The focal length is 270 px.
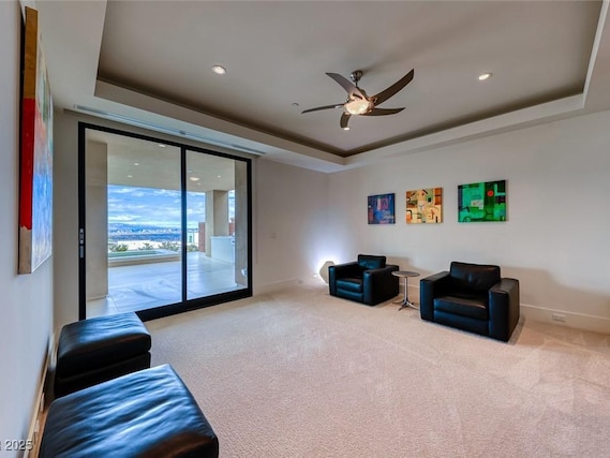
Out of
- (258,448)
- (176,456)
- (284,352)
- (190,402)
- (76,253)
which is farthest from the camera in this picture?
(76,253)

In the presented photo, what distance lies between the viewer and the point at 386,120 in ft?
12.8

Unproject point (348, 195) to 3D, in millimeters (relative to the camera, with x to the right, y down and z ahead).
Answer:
(998, -740, 5906)

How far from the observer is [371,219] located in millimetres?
5421

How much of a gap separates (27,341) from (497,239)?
503cm

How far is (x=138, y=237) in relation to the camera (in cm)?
447

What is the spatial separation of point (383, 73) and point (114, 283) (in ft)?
19.6

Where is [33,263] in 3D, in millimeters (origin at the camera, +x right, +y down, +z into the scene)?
(-1495, 191, 1533)

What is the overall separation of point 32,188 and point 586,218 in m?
5.16

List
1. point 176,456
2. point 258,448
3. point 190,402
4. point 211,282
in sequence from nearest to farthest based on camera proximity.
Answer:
point 176,456
point 190,402
point 258,448
point 211,282

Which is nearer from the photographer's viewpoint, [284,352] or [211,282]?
[284,352]

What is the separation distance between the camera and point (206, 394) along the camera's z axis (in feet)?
7.08

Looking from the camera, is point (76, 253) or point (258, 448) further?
point (76, 253)

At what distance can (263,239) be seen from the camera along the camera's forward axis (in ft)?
16.9

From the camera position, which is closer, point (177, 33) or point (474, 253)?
point (177, 33)

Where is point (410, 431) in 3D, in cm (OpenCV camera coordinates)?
(68, 131, 169)

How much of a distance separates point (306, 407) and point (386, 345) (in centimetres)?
128

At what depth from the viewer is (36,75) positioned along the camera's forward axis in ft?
4.88

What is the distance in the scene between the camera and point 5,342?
1236mm

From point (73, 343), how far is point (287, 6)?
2.94 meters

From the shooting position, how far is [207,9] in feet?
6.43

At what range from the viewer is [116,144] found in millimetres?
4249

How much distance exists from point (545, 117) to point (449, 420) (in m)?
3.63
